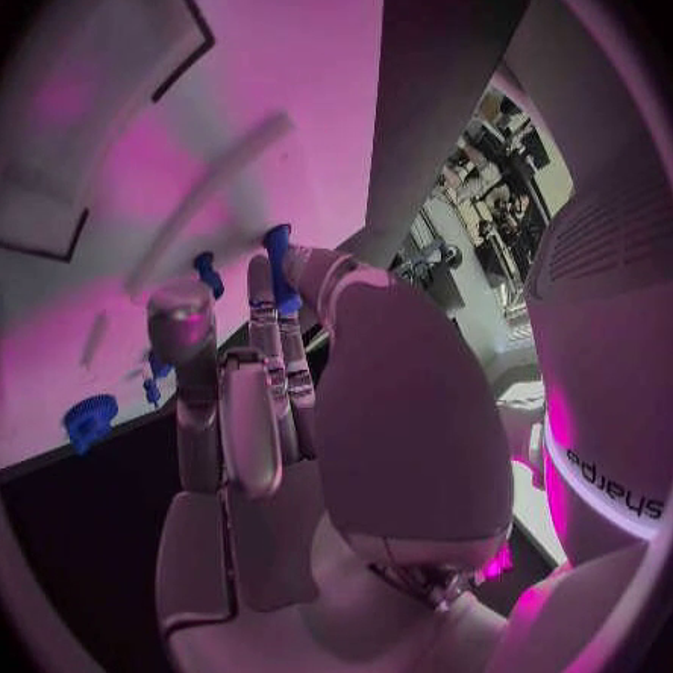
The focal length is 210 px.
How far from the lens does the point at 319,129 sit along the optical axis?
8.2 centimetres

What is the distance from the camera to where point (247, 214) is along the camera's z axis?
9.5 centimetres

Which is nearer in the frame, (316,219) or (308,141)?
(308,141)

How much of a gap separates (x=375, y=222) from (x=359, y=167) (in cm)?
12.0

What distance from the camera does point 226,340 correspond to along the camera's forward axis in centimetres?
25.4

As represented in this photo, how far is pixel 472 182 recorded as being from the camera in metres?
1.725

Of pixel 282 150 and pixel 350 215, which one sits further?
pixel 350 215

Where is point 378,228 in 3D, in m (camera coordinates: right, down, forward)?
(0.058, -0.121, 0.269)

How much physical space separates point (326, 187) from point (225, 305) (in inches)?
4.45

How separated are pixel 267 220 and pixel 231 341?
7.82 inches

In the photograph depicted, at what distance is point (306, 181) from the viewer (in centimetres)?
10.8

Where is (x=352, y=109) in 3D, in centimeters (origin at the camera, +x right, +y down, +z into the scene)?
(0.9, -9.4, 8.1)

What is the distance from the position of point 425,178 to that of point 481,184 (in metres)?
2.297

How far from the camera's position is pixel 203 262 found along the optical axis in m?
0.092

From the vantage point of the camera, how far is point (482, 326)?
259.1 cm

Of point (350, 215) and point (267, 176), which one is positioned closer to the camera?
point (267, 176)

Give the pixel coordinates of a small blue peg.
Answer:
[282,266]

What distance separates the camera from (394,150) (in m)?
0.136
